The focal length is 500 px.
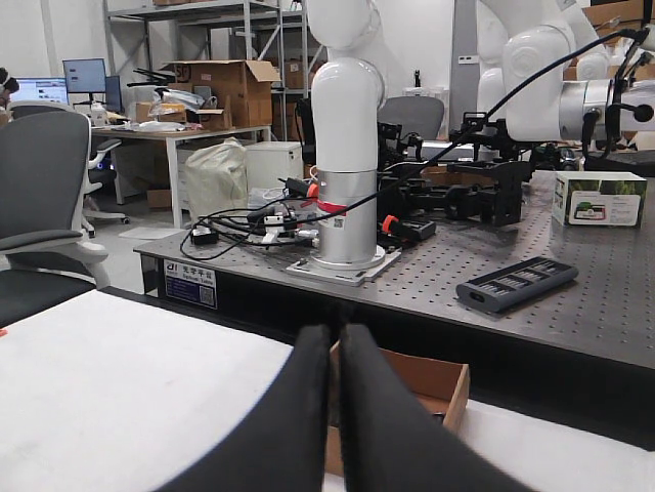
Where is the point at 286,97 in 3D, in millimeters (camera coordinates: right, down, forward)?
(-478, -1300, 5151)

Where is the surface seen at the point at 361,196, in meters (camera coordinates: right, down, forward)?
(0.043, -0.042, 0.739)

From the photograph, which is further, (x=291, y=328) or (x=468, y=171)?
(x=468, y=171)

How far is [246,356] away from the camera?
0.66 m

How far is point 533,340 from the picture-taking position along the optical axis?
56.6 centimetres

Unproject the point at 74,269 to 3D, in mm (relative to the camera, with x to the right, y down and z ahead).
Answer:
(-887, 151, 1739)

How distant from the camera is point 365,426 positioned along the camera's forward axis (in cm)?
8.0

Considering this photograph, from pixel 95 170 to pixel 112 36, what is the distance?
1.57m

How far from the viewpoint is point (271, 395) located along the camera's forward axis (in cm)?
8.5

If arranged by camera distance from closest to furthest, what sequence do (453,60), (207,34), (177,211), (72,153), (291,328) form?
(291,328)
(72,153)
(177,211)
(453,60)
(207,34)

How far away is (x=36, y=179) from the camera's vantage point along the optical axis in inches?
62.95

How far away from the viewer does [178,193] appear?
3762 millimetres

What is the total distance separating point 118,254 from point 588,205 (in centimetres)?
287.6

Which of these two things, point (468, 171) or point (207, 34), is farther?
point (207, 34)

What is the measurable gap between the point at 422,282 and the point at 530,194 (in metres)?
0.71

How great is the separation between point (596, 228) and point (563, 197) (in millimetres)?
85

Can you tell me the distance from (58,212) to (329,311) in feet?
3.94

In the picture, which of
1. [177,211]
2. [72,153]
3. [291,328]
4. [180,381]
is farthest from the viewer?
[177,211]

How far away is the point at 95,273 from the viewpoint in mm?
1682

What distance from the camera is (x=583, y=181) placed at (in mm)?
983

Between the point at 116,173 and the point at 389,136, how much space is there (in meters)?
3.46

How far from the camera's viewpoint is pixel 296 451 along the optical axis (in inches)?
2.72

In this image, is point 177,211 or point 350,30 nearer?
point 350,30
